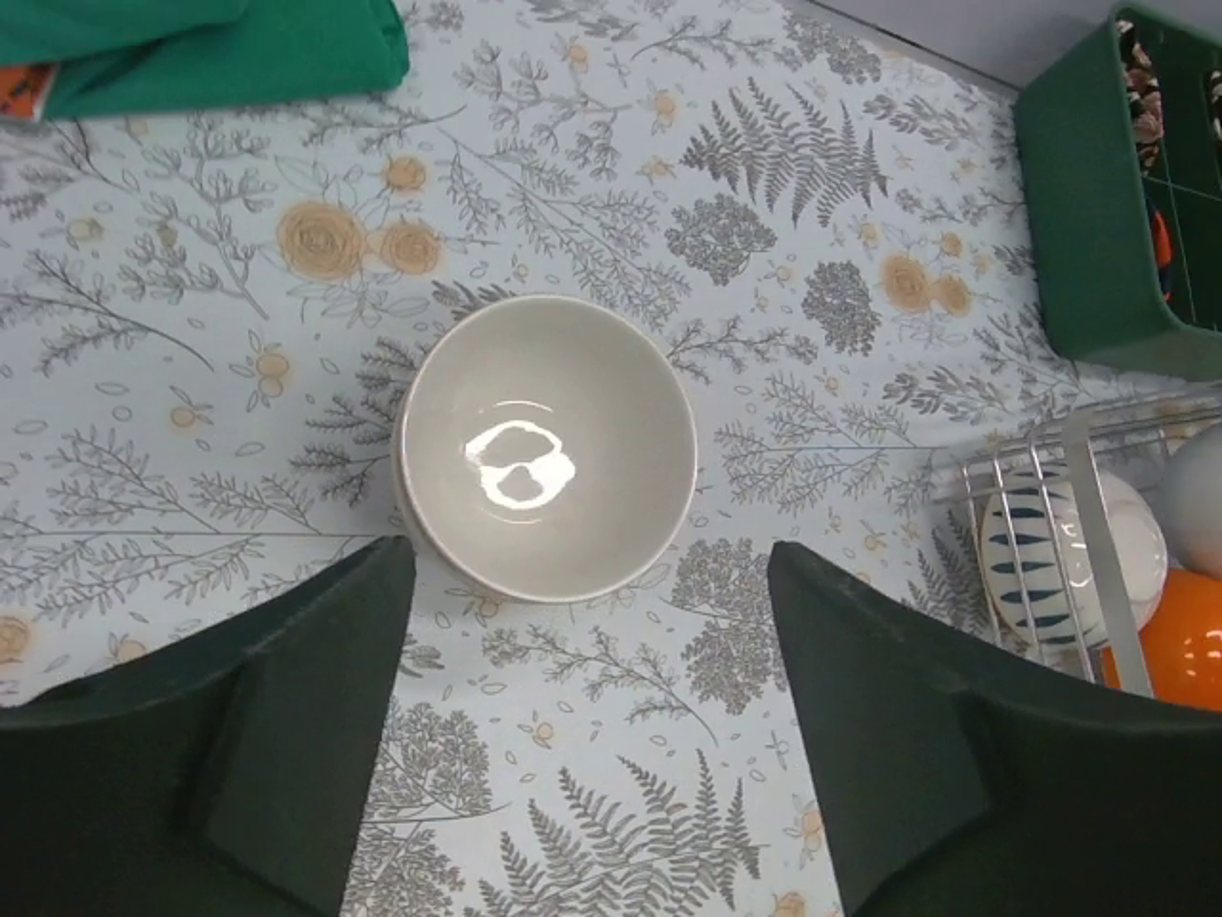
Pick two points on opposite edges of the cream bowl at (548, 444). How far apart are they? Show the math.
Actual size ≈ 11.4 cm
Edges: (413, 384), (683, 519)
Size in pixels = sqrt((683 - 413)^2 + (519 - 384)^2) = 302 px
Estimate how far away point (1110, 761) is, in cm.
5.1
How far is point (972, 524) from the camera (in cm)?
43.8
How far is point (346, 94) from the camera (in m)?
0.366
